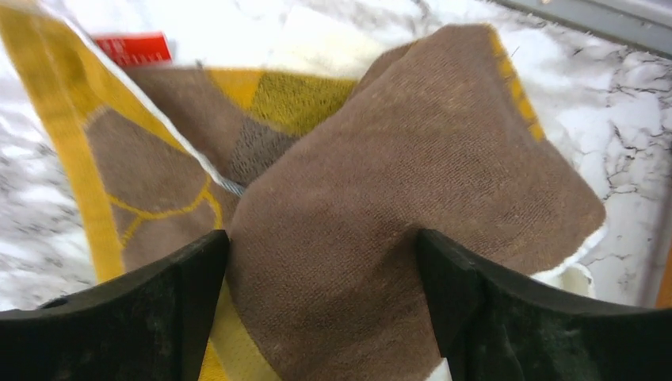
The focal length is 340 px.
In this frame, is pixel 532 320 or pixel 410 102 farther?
pixel 410 102

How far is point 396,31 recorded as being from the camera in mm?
205

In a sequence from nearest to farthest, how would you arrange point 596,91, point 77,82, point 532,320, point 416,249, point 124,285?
point 532,320
point 124,285
point 416,249
point 77,82
point 596,91

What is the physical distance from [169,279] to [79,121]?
0.133 m

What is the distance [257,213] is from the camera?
13.6 cm

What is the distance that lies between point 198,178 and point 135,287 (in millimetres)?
116

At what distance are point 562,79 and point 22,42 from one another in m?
0.301

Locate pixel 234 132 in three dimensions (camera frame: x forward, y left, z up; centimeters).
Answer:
(18.3, 5.6, 3.2)

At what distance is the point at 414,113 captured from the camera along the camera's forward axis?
146mm

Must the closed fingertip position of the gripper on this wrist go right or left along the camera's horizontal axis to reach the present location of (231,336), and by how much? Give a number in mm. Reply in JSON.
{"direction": "left", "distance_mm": 33}

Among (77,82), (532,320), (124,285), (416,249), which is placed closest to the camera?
(532,320)

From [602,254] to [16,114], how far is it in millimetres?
374

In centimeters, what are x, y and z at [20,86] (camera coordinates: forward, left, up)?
(17.3, 16.2, 5.4)

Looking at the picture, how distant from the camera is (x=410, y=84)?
0.488 ft

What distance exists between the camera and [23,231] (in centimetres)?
18.0

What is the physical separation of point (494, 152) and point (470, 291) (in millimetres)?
83

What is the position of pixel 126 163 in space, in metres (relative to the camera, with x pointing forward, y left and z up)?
(0.184, 0.115, 0.016)

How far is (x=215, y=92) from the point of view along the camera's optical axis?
18.4 centimetres

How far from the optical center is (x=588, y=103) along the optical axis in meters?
0.233

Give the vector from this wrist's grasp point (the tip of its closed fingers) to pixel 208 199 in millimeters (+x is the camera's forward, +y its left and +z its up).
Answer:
(41, 65, 15)

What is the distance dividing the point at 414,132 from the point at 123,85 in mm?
130

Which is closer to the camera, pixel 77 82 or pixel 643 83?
pixel 77 82

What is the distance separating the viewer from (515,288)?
8.0cm

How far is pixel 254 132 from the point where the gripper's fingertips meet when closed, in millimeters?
72

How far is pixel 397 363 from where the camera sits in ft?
0.444

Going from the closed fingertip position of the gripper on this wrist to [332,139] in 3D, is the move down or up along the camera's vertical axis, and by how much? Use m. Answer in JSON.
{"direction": "up", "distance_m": 0.041}
